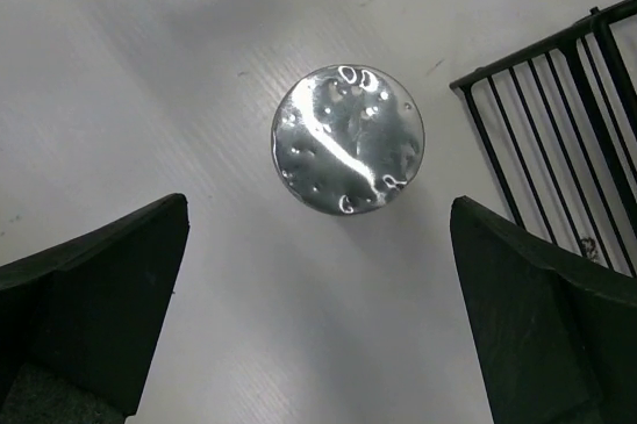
Along the approach axis only, how far from the fingertips to the silver lid @ (x=349, y=134), in m? -> 0.030
how much do we shift the wrist sideways to center the fingers on the silver lid @ (x=349, y=134)
In m, please. -> right: 0.011
